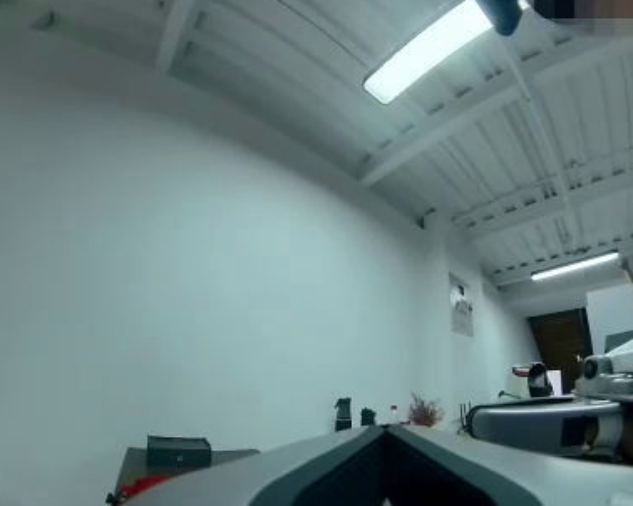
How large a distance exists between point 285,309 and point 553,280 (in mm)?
4268

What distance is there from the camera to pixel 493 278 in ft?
11.542

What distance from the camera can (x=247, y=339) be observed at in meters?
1.229

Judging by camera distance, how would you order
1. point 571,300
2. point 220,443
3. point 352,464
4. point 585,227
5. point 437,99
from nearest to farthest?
point 352,464 < point 220,443 < point 437,99 < point 585,227 < point 571,300

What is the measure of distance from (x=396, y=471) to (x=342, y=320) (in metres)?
1.552

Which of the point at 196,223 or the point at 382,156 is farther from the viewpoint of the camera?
the point at 382,156

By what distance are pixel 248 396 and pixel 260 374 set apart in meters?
0.123

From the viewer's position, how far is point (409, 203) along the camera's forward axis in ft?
8.450

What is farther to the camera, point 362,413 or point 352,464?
point 362,413

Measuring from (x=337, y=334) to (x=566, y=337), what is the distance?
4946 millimetres

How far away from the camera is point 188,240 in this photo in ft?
4.101

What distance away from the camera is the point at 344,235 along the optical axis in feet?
6.092

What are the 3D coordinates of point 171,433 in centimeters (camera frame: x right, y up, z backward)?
(-66.7, -72.2, -88.1)

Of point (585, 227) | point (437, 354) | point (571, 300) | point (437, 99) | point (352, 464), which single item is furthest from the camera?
point (571, 300)

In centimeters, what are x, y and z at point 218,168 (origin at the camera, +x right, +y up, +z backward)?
(-56.6, 49.1, -147.5)

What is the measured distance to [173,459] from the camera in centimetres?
69.8

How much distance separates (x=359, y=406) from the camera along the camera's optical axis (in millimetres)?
1406

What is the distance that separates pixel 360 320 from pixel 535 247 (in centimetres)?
296.9

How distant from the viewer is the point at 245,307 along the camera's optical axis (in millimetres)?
1285

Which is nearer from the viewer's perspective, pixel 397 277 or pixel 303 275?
pixel 303 275

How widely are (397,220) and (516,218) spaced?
4.527 ft

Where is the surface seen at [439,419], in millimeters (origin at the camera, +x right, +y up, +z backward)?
(674, -941, -1111)

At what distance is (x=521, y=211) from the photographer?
2.209 meters
